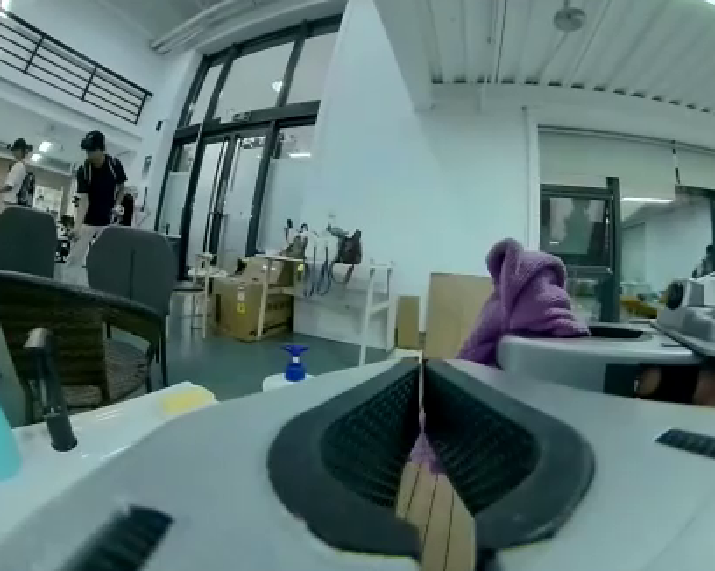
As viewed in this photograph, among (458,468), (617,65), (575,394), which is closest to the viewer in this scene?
(575,394)

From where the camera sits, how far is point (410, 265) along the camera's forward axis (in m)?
2.415

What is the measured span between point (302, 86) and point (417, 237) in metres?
2.795

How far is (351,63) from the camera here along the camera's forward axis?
248.5 cm

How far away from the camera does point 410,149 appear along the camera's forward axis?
2.323m

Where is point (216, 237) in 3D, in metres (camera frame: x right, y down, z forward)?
(-2.065, -0.626, 3.733)

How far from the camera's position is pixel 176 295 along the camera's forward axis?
1.950 metres

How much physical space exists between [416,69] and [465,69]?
1.883ft

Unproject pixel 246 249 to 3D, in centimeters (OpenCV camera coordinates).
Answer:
(-149.2, -43.8, 351.5)

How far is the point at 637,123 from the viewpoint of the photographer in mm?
1385

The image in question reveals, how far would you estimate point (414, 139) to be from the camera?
2.300 meters

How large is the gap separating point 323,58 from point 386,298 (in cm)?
346.5

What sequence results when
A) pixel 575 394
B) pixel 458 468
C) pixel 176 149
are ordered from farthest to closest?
1. pixel 176 149
2. pixel 458 468
3. pixel 575 394

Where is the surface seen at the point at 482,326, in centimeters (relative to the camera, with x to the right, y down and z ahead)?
(6.8, 2.5, 13.7)

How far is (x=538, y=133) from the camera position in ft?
6.487

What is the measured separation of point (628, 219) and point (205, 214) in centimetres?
549.5

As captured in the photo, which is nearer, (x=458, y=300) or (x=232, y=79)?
(x=458, y=300)

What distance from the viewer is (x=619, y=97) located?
4.429 feet

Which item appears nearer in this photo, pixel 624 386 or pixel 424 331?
pixel 624 386

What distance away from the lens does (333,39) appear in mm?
2882

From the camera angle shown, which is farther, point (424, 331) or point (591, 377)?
point (424, 331)

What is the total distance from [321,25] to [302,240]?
12.195 ft

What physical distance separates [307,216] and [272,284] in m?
0.815
